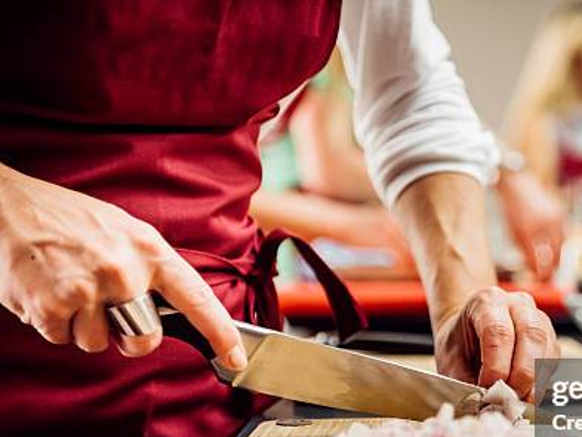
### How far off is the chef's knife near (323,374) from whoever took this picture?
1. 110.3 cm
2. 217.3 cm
1

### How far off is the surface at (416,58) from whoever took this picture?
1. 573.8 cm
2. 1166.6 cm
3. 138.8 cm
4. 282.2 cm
3

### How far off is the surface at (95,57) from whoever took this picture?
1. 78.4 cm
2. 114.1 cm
2

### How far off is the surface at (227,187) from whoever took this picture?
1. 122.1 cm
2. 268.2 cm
1

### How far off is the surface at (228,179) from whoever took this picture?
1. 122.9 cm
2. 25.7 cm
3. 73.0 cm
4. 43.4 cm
1

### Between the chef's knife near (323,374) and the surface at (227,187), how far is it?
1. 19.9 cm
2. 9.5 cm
1

